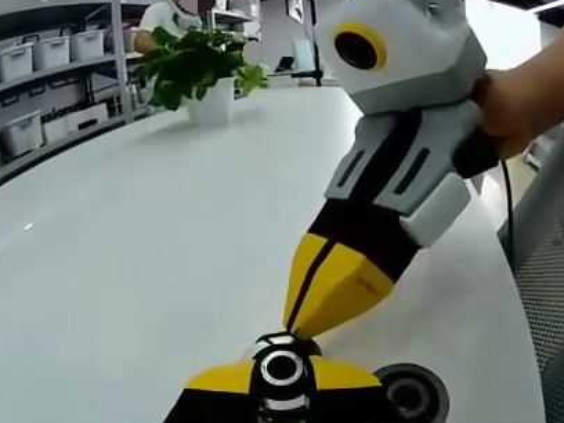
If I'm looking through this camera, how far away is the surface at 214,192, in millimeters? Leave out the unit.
345
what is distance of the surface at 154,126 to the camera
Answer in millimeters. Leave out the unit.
909
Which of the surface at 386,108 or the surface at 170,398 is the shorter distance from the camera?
surface at 170,398
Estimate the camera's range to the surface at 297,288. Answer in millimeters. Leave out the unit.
133
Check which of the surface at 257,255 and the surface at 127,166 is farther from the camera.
surface at 127,166
